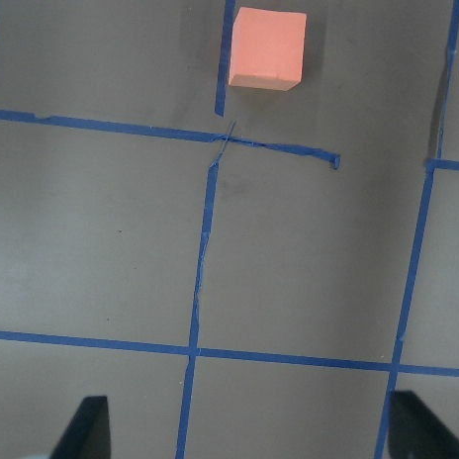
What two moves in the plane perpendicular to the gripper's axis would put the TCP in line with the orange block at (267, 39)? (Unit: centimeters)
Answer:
3.6 cm to the right, 21.2 cm up
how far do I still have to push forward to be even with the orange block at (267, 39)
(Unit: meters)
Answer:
about 0.282 m
